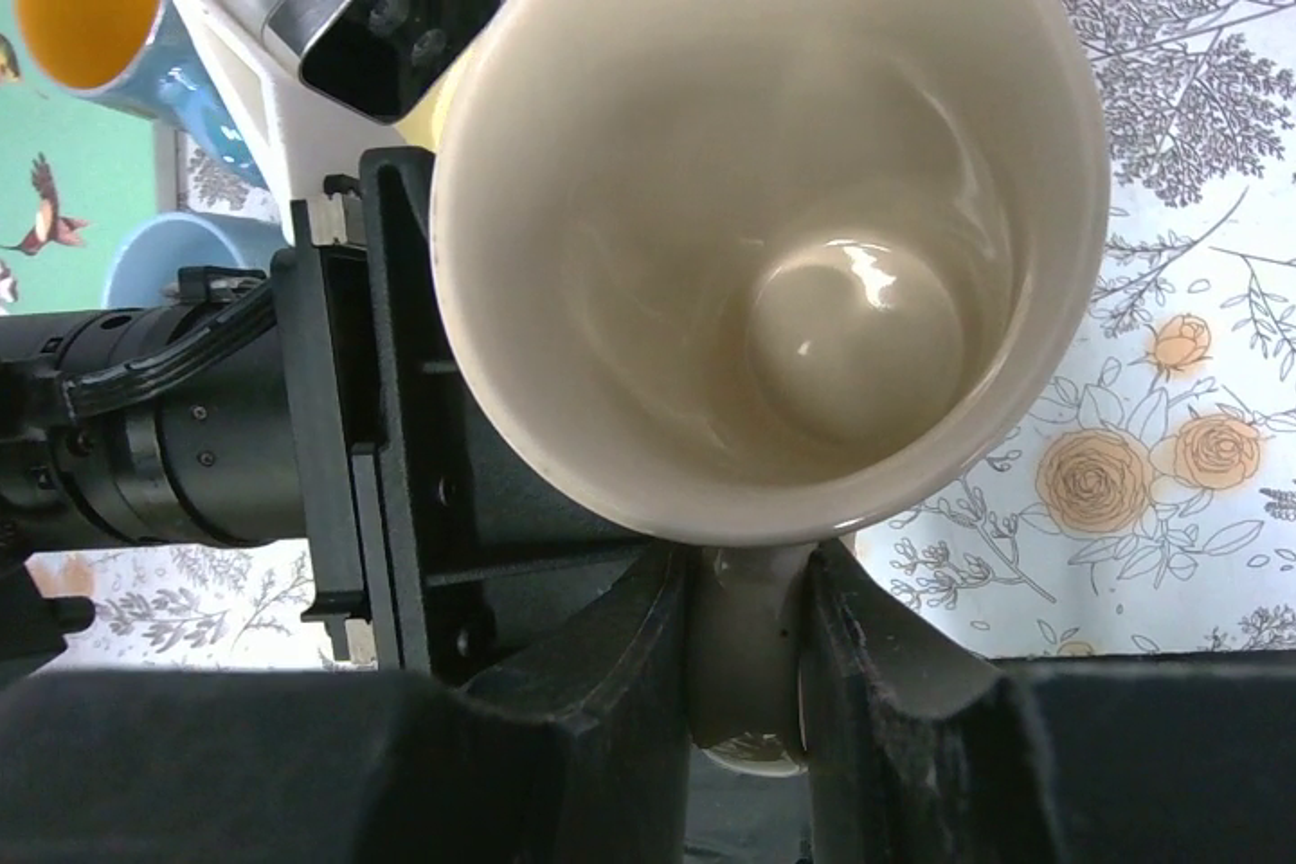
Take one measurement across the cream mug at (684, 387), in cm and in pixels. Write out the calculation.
True size ≈ 7.8 cm
Opposite edges: (468, 387), (1043, 387)
Apparent size = 1043 − 468 = 575 px
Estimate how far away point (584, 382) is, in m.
0.129
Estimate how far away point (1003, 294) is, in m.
0.123
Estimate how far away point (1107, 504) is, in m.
0.282
